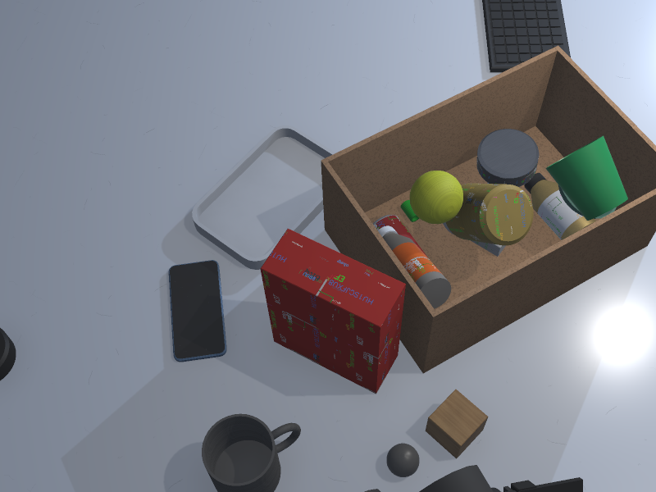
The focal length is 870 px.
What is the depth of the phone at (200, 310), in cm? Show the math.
True span ≈ 7.1 cm
Edge pixels: (171, 313), (222, 308)
Span in the image = √((222 − 171)² + (313 − 308)²) = 51 px
Distance from the camera = focal length × true span / span in the image = 870 × 7.1 / 51 = 121.1 cm
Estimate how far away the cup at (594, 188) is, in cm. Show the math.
True span ≈ 8.8 cm
Edge pixels: (574, 151), (607, 211)
Span in the image = √((607 − 574)² + (211 − 151)²) = 68 px
Distance from the camera = focal length × true span / span in the image = 870 × 8.8 / 68 = 112.6 cm
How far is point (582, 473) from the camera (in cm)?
108.1
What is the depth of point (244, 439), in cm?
110.7
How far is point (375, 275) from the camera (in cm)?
99.7
